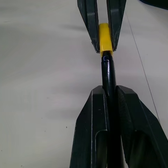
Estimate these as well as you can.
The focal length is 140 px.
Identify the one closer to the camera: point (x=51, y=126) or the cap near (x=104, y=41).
cap near (x=104, y=41)

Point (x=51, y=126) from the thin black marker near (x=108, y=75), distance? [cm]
13.2

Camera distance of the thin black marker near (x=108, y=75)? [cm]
9.3

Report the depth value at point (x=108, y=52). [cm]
10.0

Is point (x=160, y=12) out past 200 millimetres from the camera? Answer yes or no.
yes

